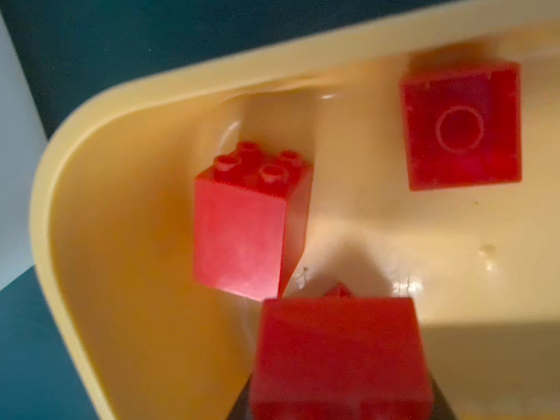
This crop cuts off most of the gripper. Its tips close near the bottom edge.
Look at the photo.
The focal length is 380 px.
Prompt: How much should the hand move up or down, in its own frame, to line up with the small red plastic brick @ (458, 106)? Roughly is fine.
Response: 6 centimeters up

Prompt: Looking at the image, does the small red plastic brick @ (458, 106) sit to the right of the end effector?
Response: yes

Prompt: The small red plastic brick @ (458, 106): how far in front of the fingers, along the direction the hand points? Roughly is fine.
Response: 4 centimeters

